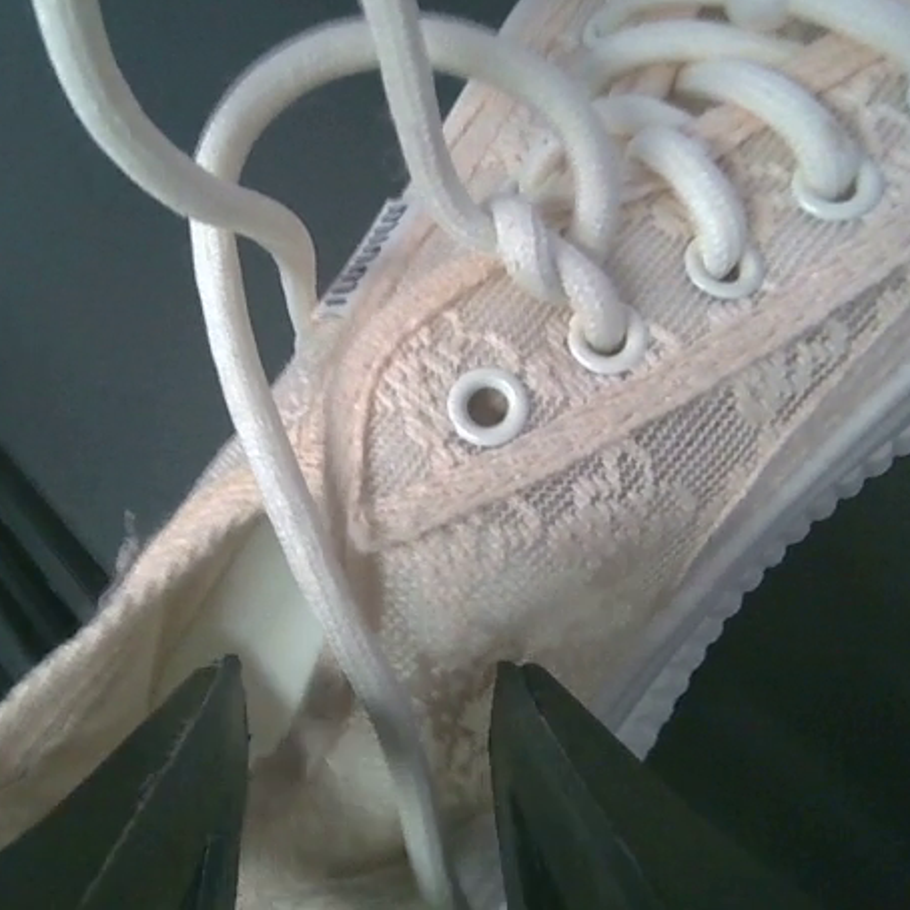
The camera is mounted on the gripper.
(1) With a gradient filter shading the lower part of the frame, which of the shoe seen at (566, 437) or the small white tag seen at (339, 299) receives heavier shading? Return JSON.
Solution: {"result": "the shoe"}
(2) If every pixel's x is replaced by image width minus x, does the small white tag seen at (339, 299) then sit to the right or left of the shoe seen at (566, 437)? Return JSON.
Solution: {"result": "right"}
